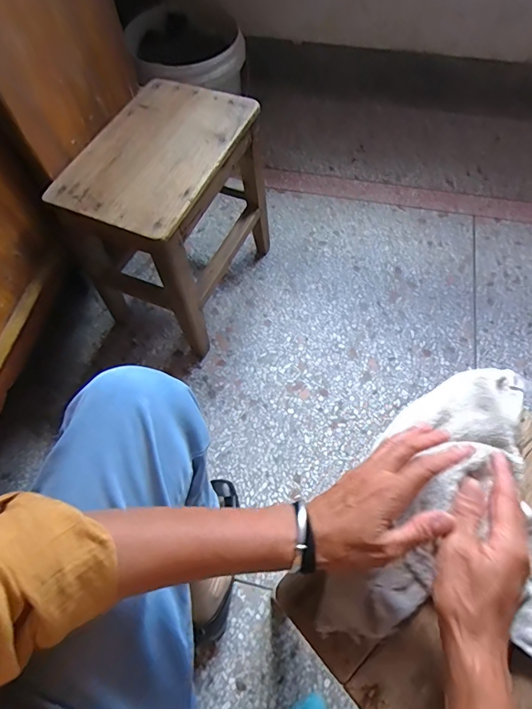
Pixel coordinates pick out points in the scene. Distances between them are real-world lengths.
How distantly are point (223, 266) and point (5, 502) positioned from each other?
0.568 metres

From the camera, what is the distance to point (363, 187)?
109.5 centimetres

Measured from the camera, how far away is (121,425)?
38.3 centimetres

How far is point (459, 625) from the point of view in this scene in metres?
0.284

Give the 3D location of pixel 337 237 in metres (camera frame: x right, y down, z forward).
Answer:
(0.170, -0.280, 1.022)

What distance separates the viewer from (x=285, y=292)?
948 millimetres

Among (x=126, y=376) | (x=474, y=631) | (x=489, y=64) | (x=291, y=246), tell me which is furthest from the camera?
(x=489, y=64)

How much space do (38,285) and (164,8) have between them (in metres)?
0.844

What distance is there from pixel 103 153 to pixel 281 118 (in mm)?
721

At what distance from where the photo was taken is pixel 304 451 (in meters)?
0.780

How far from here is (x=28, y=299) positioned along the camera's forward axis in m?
0.664

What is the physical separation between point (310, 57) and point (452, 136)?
44.5 cm

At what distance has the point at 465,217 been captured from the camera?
1.034m

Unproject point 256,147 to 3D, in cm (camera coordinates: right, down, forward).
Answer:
(-1.7, -36.0, 74.8)

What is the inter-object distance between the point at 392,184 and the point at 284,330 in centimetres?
51.7

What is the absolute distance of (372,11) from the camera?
1070 mm

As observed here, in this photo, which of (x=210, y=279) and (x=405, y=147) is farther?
(x=405, y=147)

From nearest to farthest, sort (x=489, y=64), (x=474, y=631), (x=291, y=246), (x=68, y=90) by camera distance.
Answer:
(x=474, y=631), (x=68, y=90), (x=291, y=246), (x=489, y=64)

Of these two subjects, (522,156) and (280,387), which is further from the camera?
(522,156)

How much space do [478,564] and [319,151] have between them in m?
1.113

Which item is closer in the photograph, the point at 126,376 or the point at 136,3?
the point at 126,376

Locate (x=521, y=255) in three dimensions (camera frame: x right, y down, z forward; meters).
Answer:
(0.583, -0.227, 0.981)

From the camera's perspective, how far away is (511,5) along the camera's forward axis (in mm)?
1011
